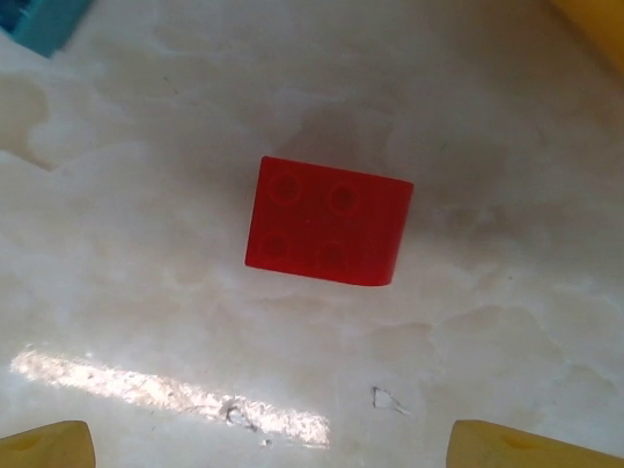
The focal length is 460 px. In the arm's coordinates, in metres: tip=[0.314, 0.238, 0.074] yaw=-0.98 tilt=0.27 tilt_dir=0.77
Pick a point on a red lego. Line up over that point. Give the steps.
Red lego: pixel (328, 220)
Where the gripper would land: (277, 341)
Offset right in the image ≈ 0.014 m
Offset up in the image ≈ 0.042 m
Image right, in the arm's axes = (cos(yaw), sin(yaw)) = (cos(-0.98), sin(-0.98)) = (0.557, -0.830)
Image up, in the arm's axes = (-sin(yaw), cos(yaw)) = (0.830, 0.557)
Move = offset right · image right + offset up · image up = 0.014 · (0.557, -0.830) + 0.042 · (0.830, 0.557) = (0.043, 0.012) m
Target = tip + move = (0.314, 0.238) + (0.043, 0.012) = (0.357, 0.250) m
Distance to move = √(0.043² + 0.012²) = 0.045 m
Lined up before the move (within 0.02 m)? 0.045 ≥ 0.02, so no
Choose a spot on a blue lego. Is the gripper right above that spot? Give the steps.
Blue lego: pixel (36, 12)
Where the gripper would land: (277, 341)
Offset right in the image ≈ -0.062 m
Offset up in the image ≈ 0.097 m
Image right, in the arm's axes = (cos(yaw), sin(yaw)) = (cos(-0.98), sin(-0.98)) = (0.557, -0.830)
Image up, in the arm's axes = (-sin(yaw), cos(yaw)) = (0.830, 0.557)
Move = offset right · image right + offset up · image up = -0.062 · (0.557, -0.830) + 0.097 · (0.830, 0.557) = (0.046, 0.105) m
Target = tip + move = (0.314, 0.238) + (0.046, 0.105) = (0.360, 0.343) m
Distance to move = √(0.046² + 0.105²) = 0.115 m
Lined up (within 0.02 m)? 0.115 ≥ 0.02, so no
